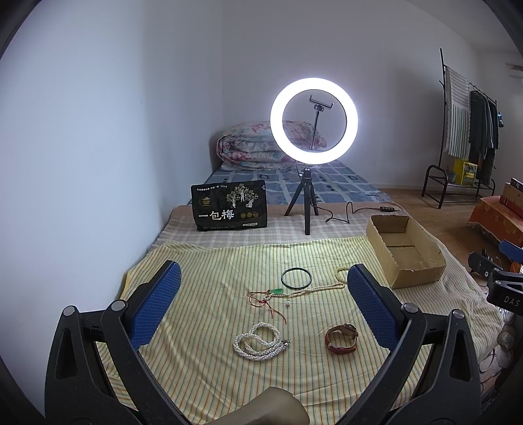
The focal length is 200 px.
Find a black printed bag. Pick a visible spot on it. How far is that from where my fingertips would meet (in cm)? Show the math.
Where the fingertips would meet: pixel (261, 259), depth ≈ 13.1 cm
Black printed bag: pixel (230, 204), depth ≈ 62.6 cm
Forward = object depth - fingertip depth = 62.6 - 13.1 = 49.5 cm
Right of the fingertips ≈ -9.7 cm
Down from the fingertips ≈ -4.0 cm
Distance = sqrt(forward^2 + right^2 + down^2) = sqrt(49.5^2 + (-9.7)^2 + (-4.0)^2) = 50.6 cm
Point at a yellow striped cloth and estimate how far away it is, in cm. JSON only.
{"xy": [203, 262], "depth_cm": 48.7}
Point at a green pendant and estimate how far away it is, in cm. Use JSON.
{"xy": [277, 291], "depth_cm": 40.2}
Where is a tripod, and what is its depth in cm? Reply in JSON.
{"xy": [309, 203], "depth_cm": 62.5}
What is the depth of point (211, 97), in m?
1.251
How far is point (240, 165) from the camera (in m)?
1.331
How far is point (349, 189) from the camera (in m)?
1.004
